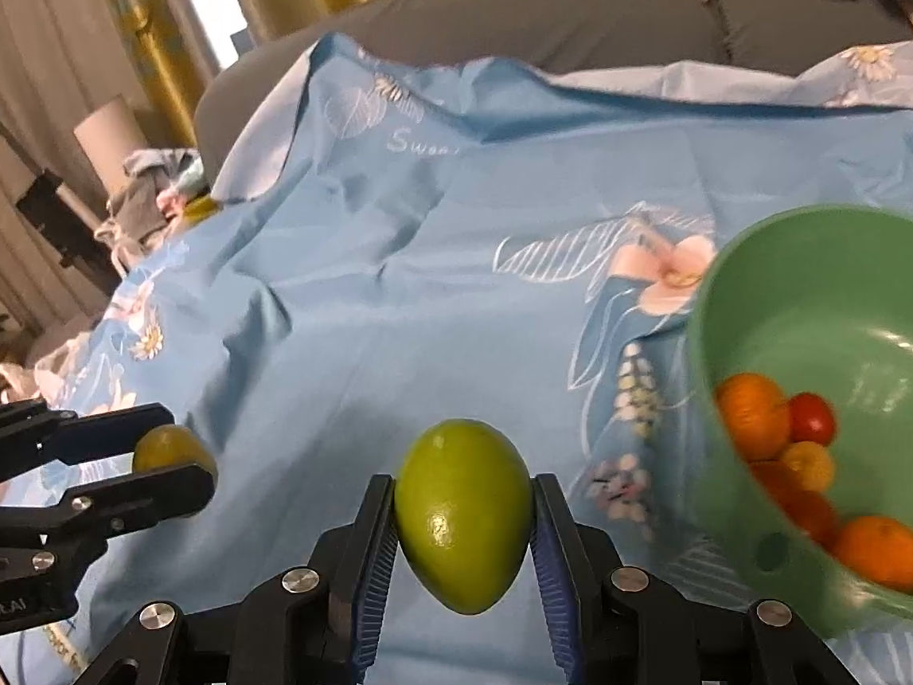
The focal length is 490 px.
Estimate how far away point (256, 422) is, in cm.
31.2
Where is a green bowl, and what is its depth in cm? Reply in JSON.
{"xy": [871, 309], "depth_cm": 19.3}
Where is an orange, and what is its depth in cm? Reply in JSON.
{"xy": [751, 403], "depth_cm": 18.1}
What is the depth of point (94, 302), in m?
1.509
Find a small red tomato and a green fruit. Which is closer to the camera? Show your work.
Small red tomato: pixel (813, 420), depth ≈ 18.0 cm
Green fruit: pixel (464, 496), depth ≈ 9.9 cm
Depths: 9.9 < 18.0
Answer: green fruit
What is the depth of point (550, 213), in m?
0.376
